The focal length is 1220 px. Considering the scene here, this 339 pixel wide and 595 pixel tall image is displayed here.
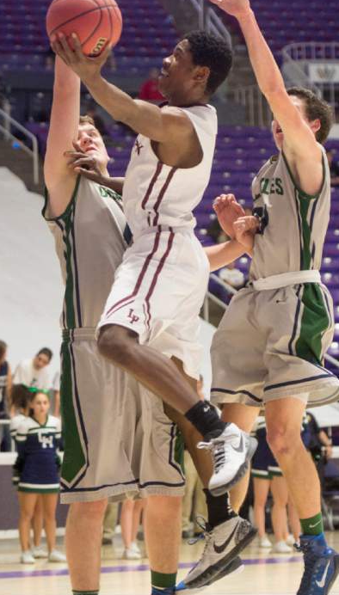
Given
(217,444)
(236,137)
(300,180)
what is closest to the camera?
(217,444)

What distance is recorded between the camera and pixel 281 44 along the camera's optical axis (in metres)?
23.3

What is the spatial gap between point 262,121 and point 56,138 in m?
17.4

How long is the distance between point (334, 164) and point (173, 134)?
1555 centimetres

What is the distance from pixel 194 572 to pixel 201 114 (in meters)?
1.74

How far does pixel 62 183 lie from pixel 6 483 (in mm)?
7903

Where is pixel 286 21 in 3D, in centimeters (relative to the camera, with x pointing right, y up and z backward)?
(230, 543, -2412)

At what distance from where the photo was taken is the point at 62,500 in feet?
15.8

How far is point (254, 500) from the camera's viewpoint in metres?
12.8

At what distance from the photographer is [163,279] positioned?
4.57m

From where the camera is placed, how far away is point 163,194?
4.66 metres

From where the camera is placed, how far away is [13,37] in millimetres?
22543

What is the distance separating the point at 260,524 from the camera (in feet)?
40.4

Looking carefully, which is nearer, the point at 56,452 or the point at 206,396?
the point at 56,452

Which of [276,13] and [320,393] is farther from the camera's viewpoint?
[276,13]

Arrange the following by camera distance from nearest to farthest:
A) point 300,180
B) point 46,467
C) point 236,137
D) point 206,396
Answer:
point 300,180 < point 46,467 < point 206,396 < point 236,137

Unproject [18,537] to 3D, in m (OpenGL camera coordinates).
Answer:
(-1.60, -2.56, -12.94)

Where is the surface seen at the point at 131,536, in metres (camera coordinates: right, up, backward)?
(-0.36, -2.27, -11.57)

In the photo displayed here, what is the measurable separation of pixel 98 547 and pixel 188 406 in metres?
0.81

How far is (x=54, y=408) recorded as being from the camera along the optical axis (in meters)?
13.5

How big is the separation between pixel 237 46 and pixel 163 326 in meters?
19.8

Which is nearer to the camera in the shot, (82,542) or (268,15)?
(82,542)

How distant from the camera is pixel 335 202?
775 inches
